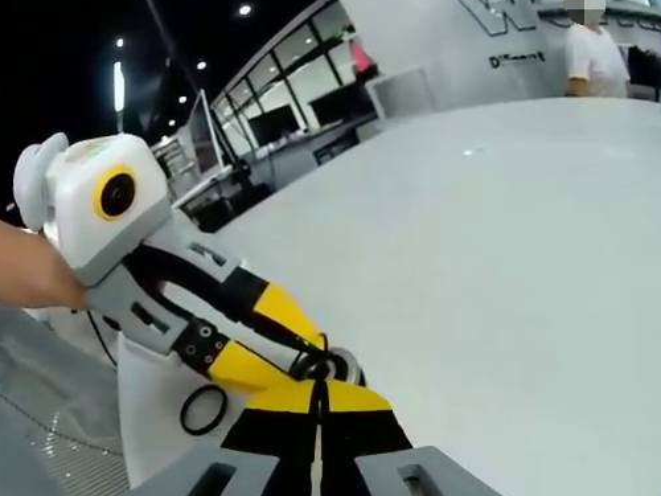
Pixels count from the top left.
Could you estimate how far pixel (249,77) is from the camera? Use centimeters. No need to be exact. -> ~367 centimeters.
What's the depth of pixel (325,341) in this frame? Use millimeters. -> ~148 millimeters.
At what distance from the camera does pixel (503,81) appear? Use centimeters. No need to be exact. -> ~163 centimeters.
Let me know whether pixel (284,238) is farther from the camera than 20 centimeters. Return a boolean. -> True
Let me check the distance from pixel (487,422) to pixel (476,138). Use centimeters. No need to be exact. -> ~53 centimeters.
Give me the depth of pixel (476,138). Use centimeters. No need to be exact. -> ~47 centimeters.
